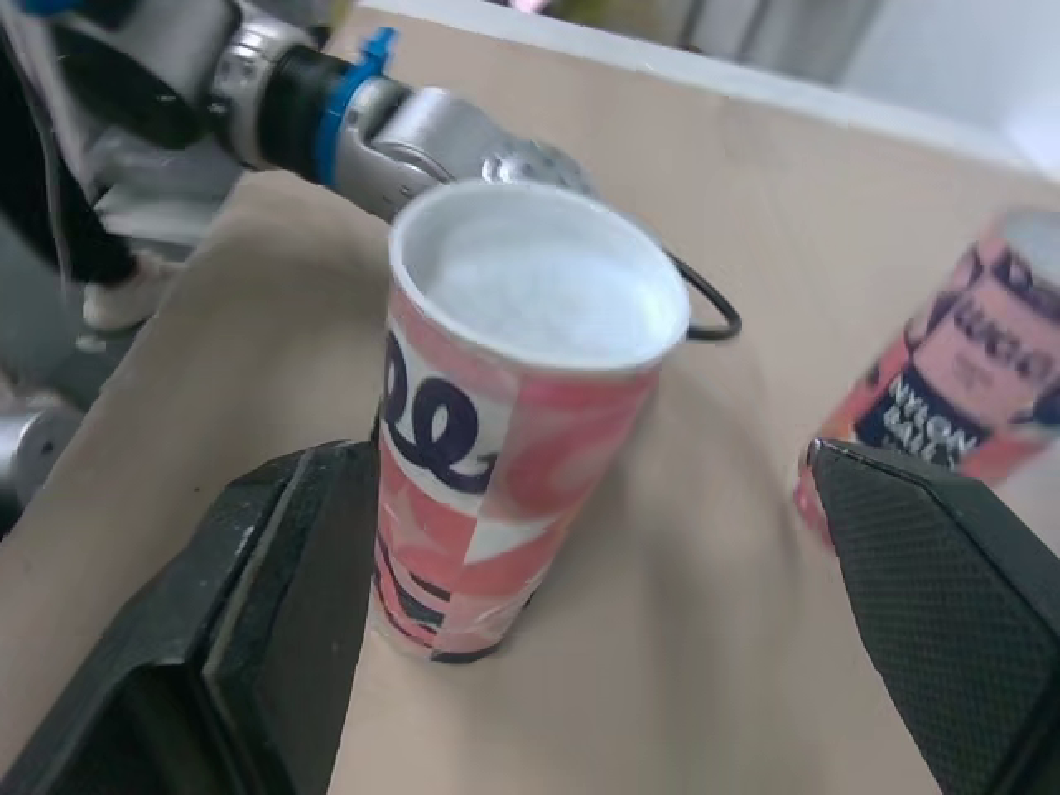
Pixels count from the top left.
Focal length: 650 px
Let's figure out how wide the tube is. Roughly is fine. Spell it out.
Six centimetres
